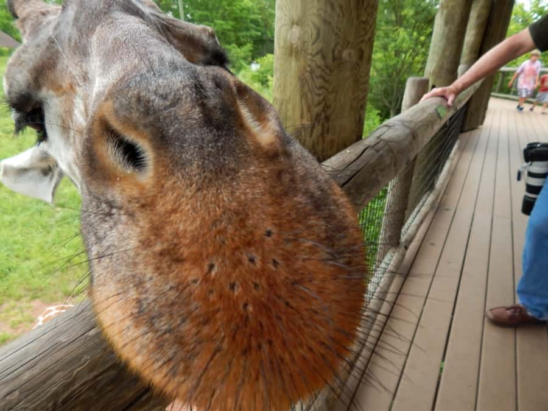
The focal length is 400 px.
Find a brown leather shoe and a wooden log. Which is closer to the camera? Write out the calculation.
Brown leather shoe: at (511, 316), depth: about 161.7 cm
Wooden log: at (400, 181), depth: about 183.6 cm
Depths: 161.7 < 183.6
Answer: brown leather shoe
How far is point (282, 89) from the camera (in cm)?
105.8
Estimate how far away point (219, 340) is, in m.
0.51
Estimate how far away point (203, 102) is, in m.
0.58
